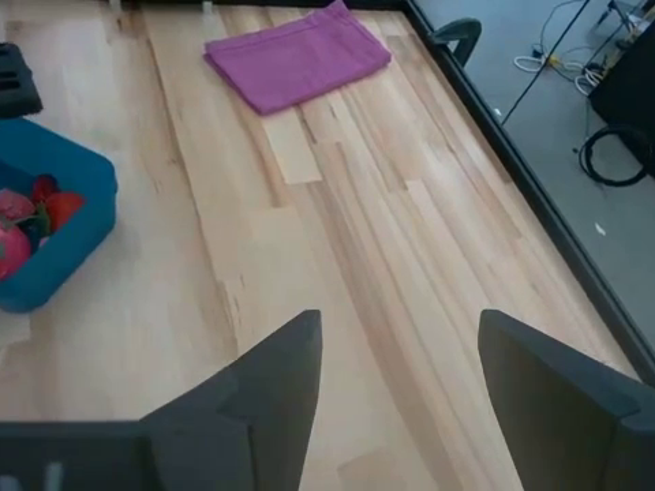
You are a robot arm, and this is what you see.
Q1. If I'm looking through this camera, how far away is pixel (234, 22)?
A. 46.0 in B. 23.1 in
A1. B.

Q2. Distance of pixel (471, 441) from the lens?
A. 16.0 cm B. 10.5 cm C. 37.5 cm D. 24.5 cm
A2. C.

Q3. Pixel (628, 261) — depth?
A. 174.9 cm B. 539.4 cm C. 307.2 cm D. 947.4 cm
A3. A.

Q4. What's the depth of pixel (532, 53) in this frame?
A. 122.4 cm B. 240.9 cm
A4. B.

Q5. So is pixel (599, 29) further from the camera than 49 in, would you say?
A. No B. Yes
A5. B.

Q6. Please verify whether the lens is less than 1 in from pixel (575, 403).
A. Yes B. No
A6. B.

